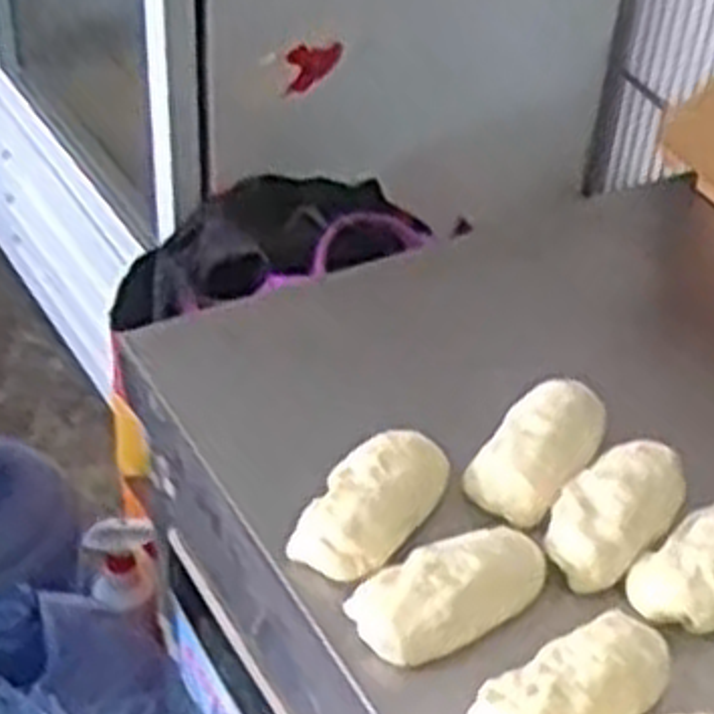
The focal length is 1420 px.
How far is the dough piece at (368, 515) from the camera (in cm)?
75.1
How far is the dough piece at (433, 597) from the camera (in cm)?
71.1
